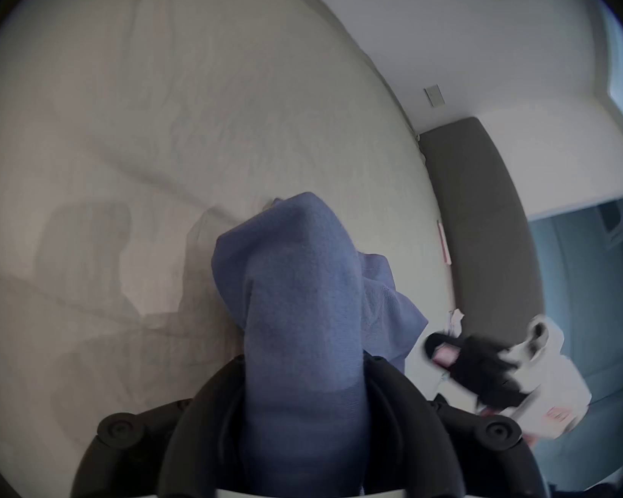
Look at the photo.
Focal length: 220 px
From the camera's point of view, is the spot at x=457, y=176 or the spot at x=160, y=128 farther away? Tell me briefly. The farther one is the spot at x=457, y=176.
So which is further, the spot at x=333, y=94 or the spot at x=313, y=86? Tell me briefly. Looks like the spot at x=333, y=94.
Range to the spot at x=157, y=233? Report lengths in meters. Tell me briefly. I'd estimate 0.083 m.
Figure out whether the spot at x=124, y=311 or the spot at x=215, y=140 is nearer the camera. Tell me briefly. Should be the spot at x=124, y=311.
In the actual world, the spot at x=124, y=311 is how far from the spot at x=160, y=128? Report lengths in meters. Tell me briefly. The distance is about 0.094 m.
